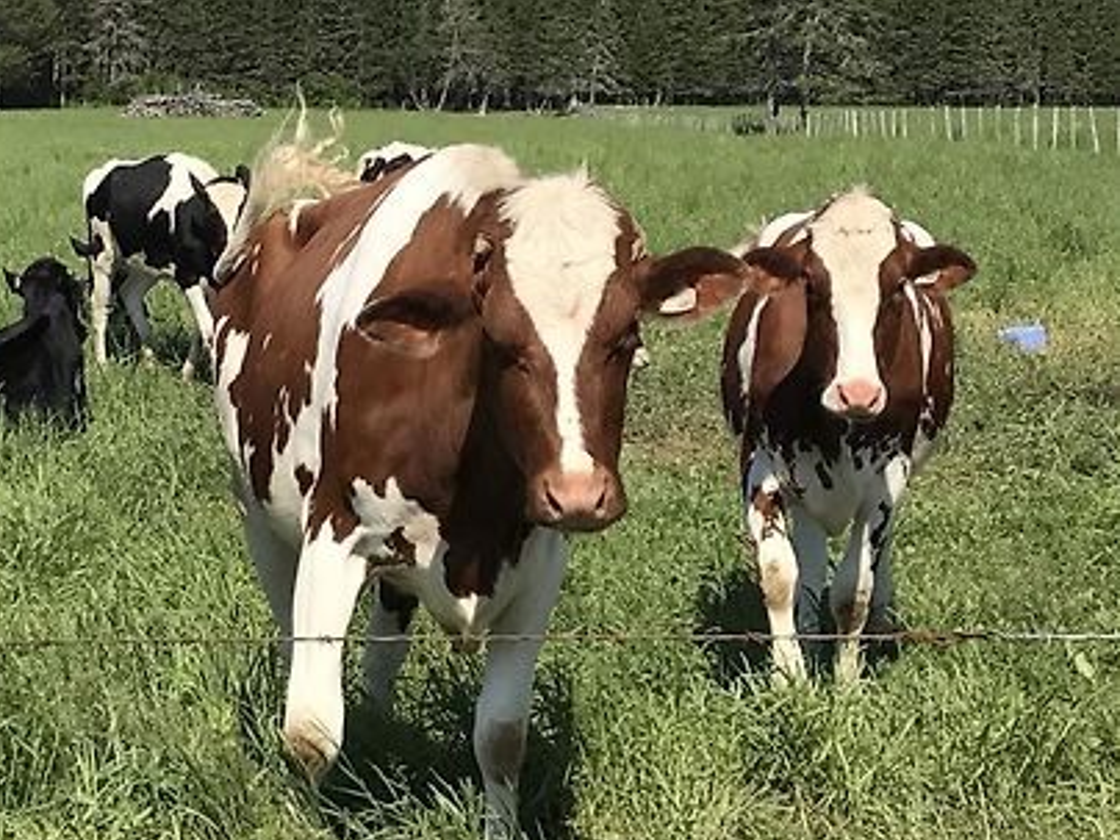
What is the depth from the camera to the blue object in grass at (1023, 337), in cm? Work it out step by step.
Edge pixels: (1000, 340), (1048, 335)
Actual size parallel to the image plane ≈ 35.3 cm
Size in pixels = sqrt((1048 - 1000)^2 + (340 - 335)^2) = 48 px
Focal length ≈ 1710 px
Distance = focal length * actual size / size in pixels = 1710 * 35.3 / 48 = 1257.6 cm
